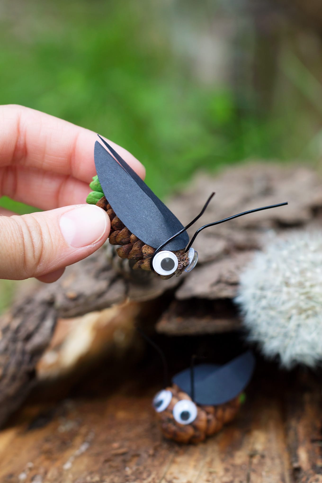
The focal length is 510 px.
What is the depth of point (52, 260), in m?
0.166
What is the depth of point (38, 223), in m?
0.164
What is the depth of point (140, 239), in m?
0.158
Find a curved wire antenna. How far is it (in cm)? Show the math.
Pixel: (231, 219)
Opposite edges: (186, 248), (286, 201)
Apparent span = √((286 − 186)² + (248 − 201)²) = 110 px
Physical span ≈ 3.4 cm
Depth = focal length × physical span / apparent span = 510 × 3.4 / 110 = 15.8 cm
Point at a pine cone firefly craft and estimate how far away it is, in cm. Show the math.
Pixel: (143, 219)
Opposite edges: (95, 143), (192, 268)
Apparent span = √((192 − 95)² + (268 − 143)²) = 158 px
Physical span ≈ 5.0 cm
Depth = focal length × physical span / apparent span = 510 × 5.0 / 158 = 16.1 cm
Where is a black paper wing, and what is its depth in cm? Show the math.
Pixel: (136, 201)
Opposite edges: (94, 149), (176, 249)
Apparent span = √((176 − 94)² + (249 − 149)²) = 129 px
Physical span ≈ 4.1 cm
Depth = focal length × physical span / apparent span = 510 × 4.1 / 129 = 16.2 cm
